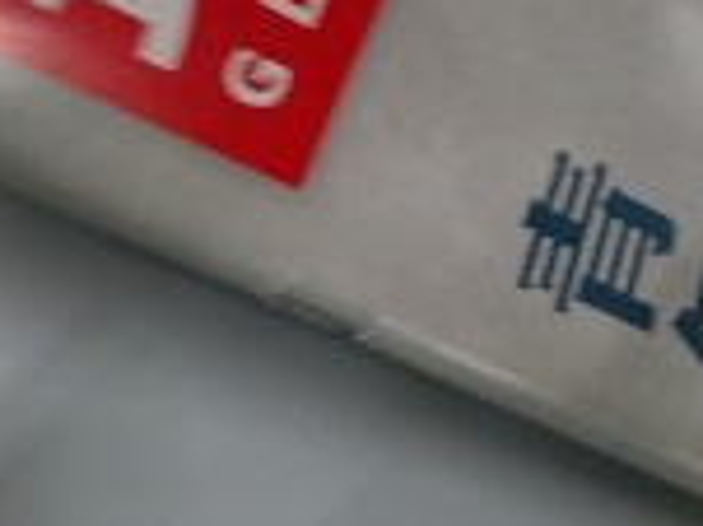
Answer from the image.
Depth estimate for the spot at [547, 123], please.
11.1cm from the camera.

So how far is the spot at [221, 323] from the spot at [602, 402]?
Roughly 4.5cm.

What's the z-distance of the spot at [346, 141] from the camera?
Around 10.7cm.

The spot at [300, 351] is how far from the camera?
It's about 11.9cm away.

what's the real distance the spot at [300, 351] to the spot at [100, 309]
2.4cm or so.

What's the camera's distance to the spot at [300, 160]?
Around 10.5cm.

